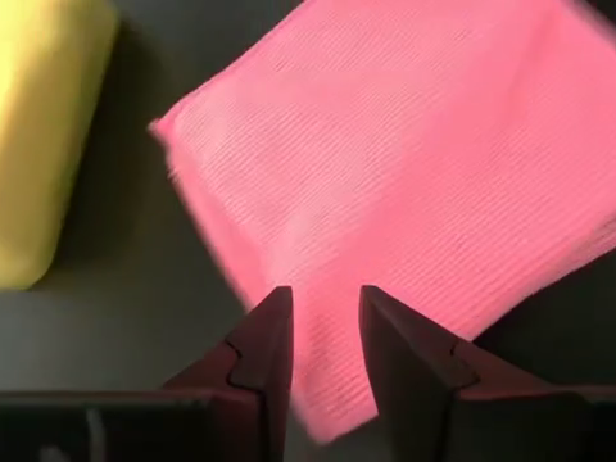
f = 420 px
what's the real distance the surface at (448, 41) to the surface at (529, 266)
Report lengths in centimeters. 8.7 centimeters
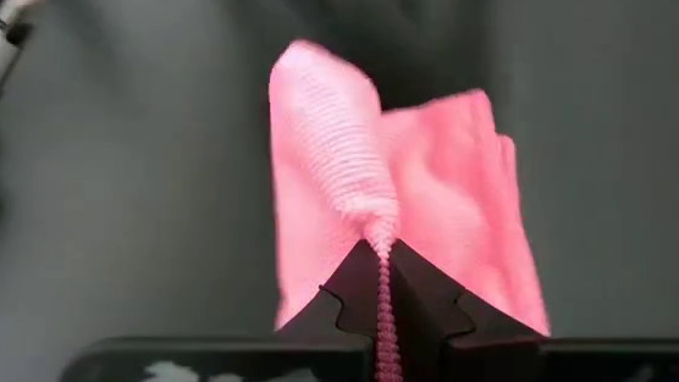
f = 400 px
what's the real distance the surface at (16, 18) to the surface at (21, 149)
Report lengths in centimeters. 13.1 centimeters
